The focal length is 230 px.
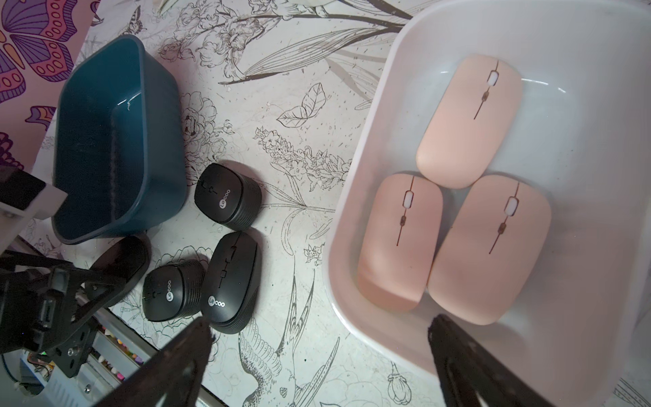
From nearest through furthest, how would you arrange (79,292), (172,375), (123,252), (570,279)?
(172,375), (570,279), (79,292), (123,252)

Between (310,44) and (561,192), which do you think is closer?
(561,192)

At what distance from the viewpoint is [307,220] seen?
0.815 feet

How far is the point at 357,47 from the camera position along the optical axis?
0.266m

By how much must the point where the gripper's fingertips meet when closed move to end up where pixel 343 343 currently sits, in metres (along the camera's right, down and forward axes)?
(0.022, 0.075, 0.120)

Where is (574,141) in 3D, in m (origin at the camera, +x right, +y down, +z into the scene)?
(0.203, -0.044, 0.181)

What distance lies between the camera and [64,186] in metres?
0.288

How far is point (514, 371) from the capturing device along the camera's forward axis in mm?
171

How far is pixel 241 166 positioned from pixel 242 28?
0.196 m

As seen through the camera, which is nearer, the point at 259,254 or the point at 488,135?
the point at 488,135

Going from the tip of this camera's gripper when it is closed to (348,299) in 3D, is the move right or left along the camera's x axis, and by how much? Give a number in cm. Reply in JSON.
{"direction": "right", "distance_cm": 2.1}

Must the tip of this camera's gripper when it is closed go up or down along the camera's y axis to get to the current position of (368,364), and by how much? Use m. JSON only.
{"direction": "down", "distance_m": 0.087}

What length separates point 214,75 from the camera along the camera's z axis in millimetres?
332

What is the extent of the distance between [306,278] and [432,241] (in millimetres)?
125

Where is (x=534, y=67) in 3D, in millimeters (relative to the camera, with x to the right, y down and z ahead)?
(179, -103, 190)

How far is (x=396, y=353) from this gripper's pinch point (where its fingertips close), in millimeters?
77

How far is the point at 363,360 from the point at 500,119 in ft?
0.737

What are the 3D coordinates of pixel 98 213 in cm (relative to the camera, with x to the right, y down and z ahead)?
(-30.8, 1.8, 31.7)

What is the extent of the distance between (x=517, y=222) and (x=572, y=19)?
132mm

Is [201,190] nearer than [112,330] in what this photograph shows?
Yes

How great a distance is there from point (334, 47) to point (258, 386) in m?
0.360

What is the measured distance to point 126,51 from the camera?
31.4 cm

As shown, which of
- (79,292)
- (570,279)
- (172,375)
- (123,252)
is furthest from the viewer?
(123,252)

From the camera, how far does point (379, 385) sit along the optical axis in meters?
0.200

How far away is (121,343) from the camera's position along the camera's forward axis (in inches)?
11.91

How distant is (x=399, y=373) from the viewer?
0.647ft

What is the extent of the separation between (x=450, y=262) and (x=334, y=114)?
18.0 centimetres
